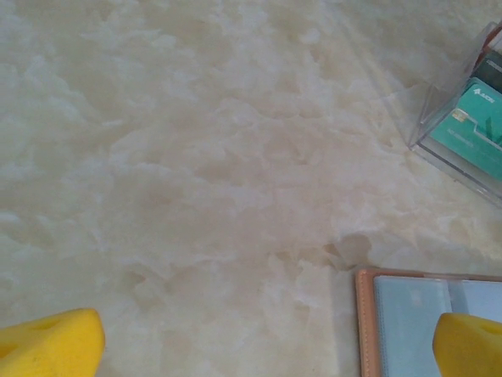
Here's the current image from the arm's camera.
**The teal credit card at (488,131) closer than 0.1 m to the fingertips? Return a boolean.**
false

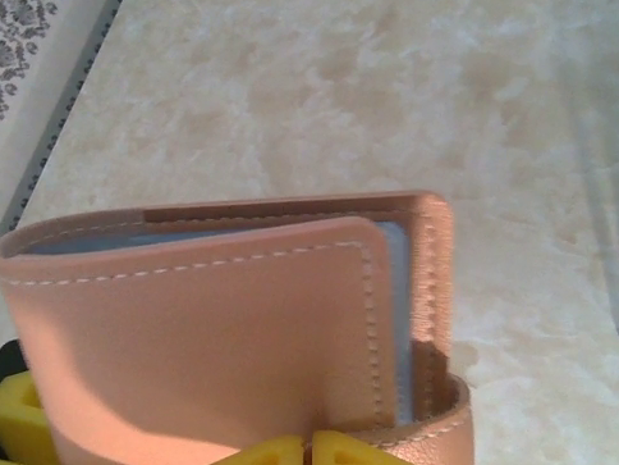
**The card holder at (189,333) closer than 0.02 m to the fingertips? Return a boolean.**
false

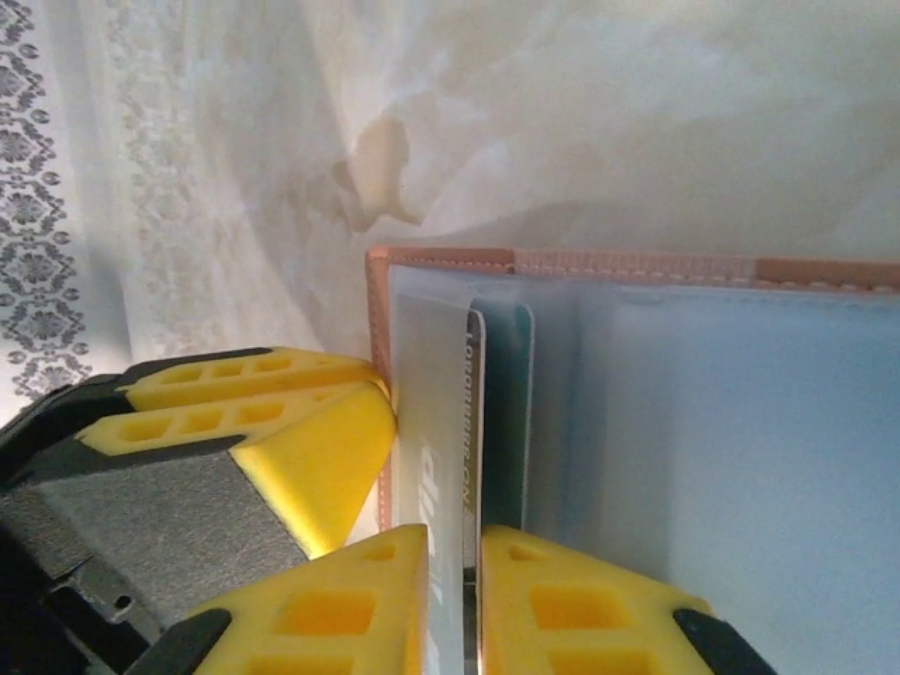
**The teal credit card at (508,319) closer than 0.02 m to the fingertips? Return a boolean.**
false

